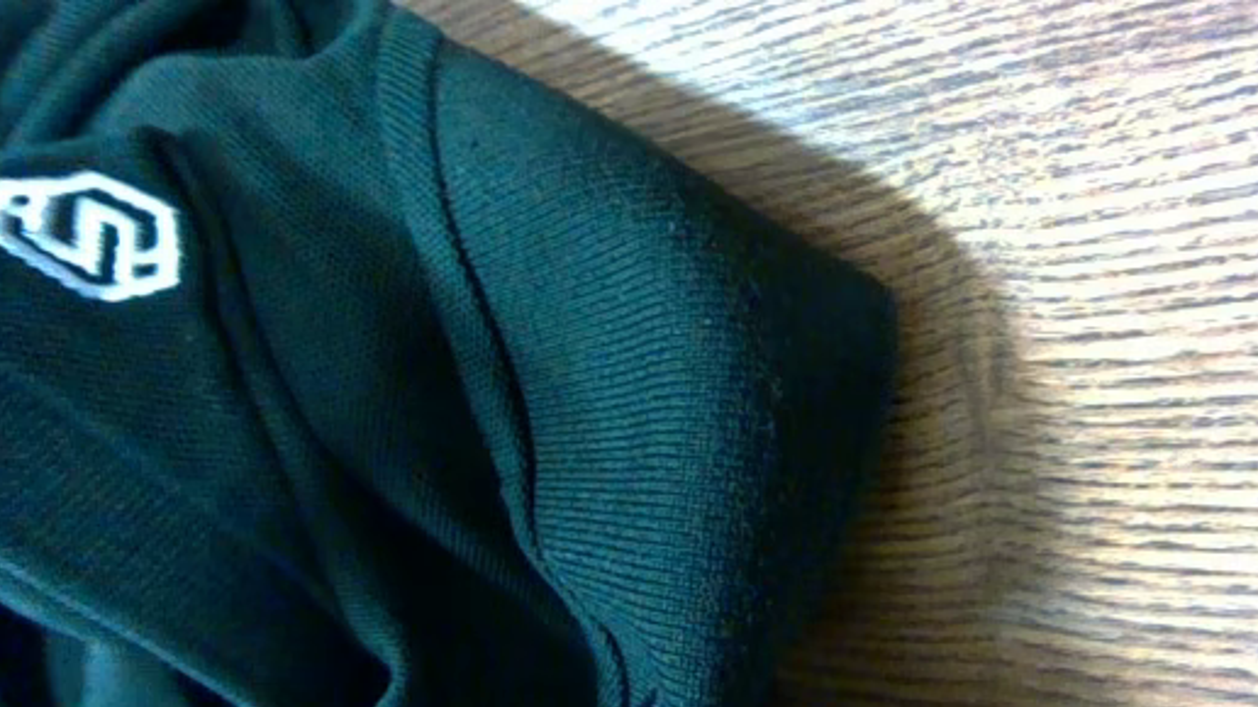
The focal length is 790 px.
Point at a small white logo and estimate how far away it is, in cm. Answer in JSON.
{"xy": [86, 230], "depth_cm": 8.9}
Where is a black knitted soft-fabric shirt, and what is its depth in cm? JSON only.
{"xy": [418, 393], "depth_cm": 9.5}
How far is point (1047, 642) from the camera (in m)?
0.088
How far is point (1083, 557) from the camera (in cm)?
8.5
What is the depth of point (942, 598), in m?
0.094
